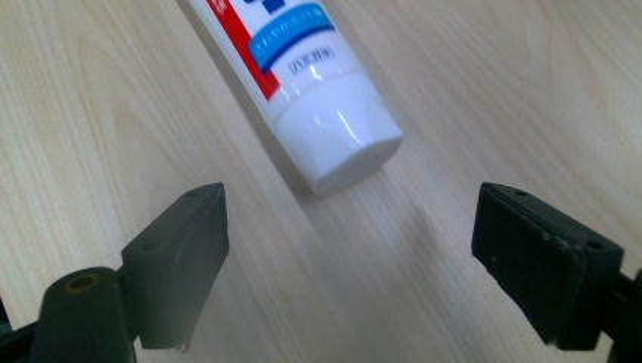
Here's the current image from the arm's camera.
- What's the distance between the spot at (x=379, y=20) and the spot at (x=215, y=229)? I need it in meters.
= 0.120
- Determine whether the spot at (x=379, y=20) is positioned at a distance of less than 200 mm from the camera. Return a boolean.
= true
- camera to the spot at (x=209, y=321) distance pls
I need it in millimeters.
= 132
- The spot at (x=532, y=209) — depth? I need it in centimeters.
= 7.7
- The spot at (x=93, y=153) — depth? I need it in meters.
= 0.145
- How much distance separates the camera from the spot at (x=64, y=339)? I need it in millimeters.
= 48
